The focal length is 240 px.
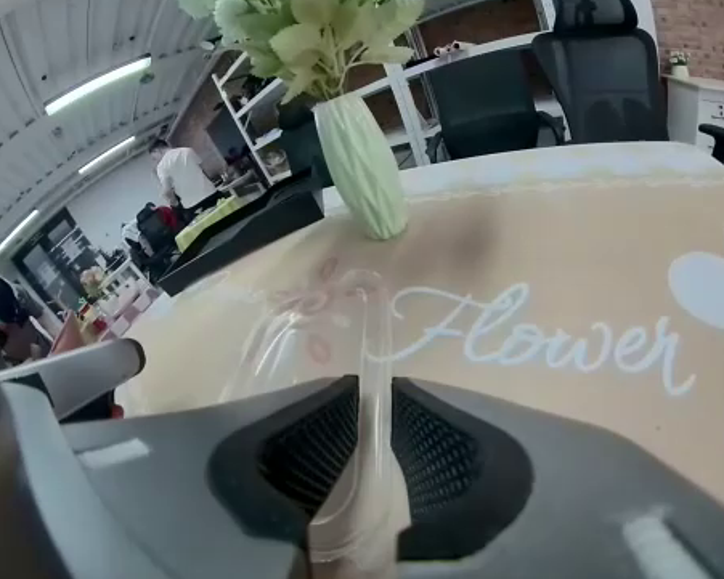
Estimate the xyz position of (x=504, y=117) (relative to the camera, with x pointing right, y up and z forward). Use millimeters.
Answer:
(678, 804, 868)

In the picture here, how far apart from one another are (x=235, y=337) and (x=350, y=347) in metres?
0.120

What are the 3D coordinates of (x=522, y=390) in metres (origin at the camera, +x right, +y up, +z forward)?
(0.067, -0.045, 0.089)

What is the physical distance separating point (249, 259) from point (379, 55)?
0.291 m

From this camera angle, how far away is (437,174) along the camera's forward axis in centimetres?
28.2

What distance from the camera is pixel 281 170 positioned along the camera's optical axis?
2463 millimetres

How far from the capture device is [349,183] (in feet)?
0.597

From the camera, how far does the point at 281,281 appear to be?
243 mm

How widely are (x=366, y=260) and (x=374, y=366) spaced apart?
0.101 metres

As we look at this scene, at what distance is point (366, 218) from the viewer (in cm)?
20.4

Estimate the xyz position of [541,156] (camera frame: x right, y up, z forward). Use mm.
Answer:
(210, 151, 214)

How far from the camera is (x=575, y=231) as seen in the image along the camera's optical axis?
129mm

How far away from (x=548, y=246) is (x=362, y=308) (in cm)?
13.3

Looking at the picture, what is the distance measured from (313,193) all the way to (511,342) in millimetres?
297

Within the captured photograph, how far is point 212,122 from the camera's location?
8.816 ft

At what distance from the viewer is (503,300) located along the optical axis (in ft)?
0.406

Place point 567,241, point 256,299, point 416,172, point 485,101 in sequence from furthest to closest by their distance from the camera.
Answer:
point 485,101 > point 416,172 > point 256,299 > point 567,241

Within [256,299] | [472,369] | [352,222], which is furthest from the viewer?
[352,222]

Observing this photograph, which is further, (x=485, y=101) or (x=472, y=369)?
(x=485, y=101)

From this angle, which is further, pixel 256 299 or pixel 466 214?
pixel 256 299

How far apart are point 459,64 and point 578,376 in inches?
56.63

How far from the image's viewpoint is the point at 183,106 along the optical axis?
319.4cm

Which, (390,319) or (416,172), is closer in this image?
(390,319)
